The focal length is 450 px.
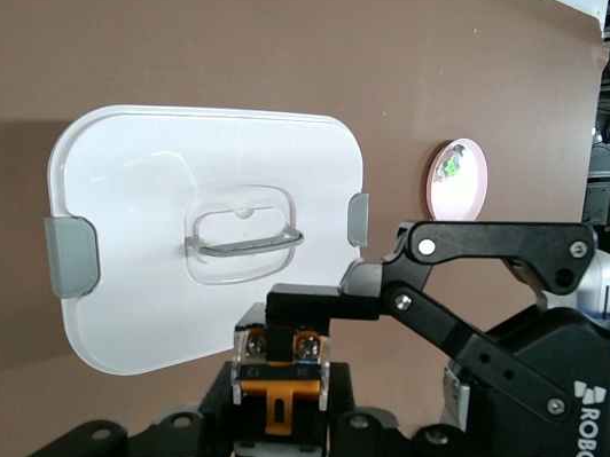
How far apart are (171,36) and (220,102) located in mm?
93

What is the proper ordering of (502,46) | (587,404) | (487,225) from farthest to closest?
1. (502,46)
2. (487,225)
3. (587,404)

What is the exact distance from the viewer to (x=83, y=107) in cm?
47.6

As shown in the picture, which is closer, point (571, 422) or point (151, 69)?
point (571, 422)

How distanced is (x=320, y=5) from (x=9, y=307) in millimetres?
545

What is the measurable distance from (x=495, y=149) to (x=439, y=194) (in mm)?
220

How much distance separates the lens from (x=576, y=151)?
118.5 centimetres

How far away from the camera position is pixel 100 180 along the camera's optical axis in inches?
13.98

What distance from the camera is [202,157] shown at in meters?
0.40

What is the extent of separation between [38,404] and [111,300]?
0.23 meters

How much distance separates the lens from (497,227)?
6.19 inches

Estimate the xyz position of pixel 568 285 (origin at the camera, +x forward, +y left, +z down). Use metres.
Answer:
(0.143, -0.086, 0.019)

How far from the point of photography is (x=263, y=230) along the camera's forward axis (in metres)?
0.45

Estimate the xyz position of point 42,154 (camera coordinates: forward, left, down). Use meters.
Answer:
(0.461, 0.271, -0.077)

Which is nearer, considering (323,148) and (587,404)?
(587,404)

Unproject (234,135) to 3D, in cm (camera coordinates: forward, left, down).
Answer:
(41.8, 6.6, -8.7)

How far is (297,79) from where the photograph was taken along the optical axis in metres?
0.63

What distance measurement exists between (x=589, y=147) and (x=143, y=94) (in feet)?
4.03

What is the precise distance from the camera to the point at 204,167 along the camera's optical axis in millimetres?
406

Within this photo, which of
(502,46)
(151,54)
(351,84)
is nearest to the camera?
(151,54)

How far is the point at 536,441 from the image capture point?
0.12m

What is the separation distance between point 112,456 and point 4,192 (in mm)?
436

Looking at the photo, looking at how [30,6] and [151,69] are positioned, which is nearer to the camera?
[30,6]
